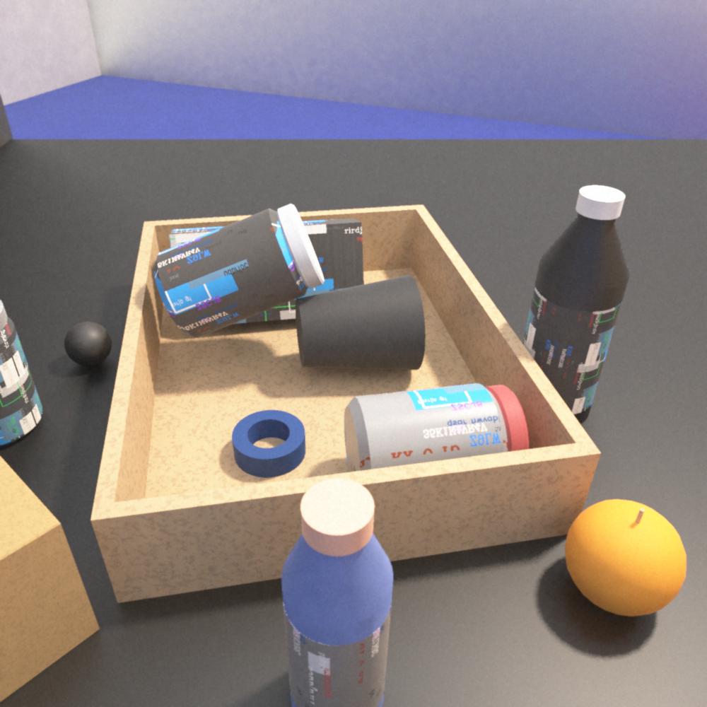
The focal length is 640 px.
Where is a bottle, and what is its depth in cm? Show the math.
Pixel: (579, 299)
Edges: (533, 287), (618, 312)
Apparent size = sqrt((618 - 533)^2 + (312 - 287)^2) = 89 px
Actual size: about 6.3 cm
Depth = focal length * actual size / apparent size = 640 * 6.3 / 89 = 45.3 cm
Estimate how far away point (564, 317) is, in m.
0.471
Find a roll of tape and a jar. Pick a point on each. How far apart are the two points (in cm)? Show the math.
Roll of tape: at (271, 457), depth: about 46.5 cm
Jar: at (237, 271), depth: about 50.9 cm
Gap across the image: about 14.3 cm
Depth gap = 50.9 - 46.5 = 4.4 cm
Straight-line distance = sqrt(gap across the image^2 + depth gap^2) = sqrt(14.3^2 + 4.4^2) = 15.0 cm
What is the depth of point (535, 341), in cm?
50.0
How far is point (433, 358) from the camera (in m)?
0.601
